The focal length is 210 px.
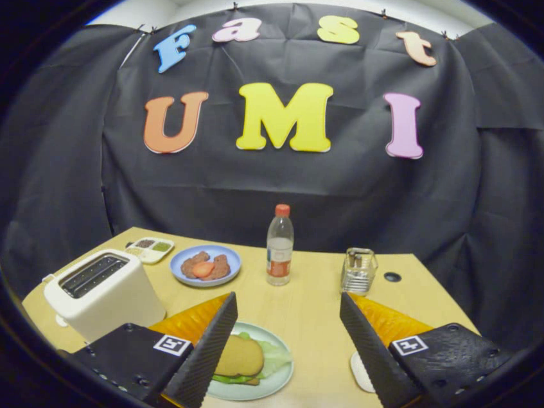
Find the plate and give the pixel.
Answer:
[279,385]

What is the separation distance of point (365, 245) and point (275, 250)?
515mm

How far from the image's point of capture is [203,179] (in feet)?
2.673

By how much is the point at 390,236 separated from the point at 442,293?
16.85 inches

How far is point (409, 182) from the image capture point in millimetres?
697

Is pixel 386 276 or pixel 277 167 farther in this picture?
pixel 277 167

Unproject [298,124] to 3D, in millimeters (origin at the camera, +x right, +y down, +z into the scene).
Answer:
(94, -347, 728)

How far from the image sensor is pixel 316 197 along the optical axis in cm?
77.3

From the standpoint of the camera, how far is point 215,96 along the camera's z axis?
737mm

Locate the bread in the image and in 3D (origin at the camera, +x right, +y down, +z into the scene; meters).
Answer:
[240,356], at (-0.062, 0.286, 0.244)

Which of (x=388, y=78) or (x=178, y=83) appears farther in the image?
(x=178, y=83)

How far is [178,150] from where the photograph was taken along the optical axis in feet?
2.617

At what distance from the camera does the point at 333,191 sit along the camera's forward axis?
0.760m

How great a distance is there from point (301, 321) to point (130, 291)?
338mm

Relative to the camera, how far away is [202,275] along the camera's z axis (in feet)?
1.599

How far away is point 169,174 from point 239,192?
0.331 m

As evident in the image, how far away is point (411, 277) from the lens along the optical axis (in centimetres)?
46.9

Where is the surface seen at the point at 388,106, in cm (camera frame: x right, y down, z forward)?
(44.6, -44.4, 63.0)

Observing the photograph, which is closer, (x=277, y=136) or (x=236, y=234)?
(x=277, y=136)
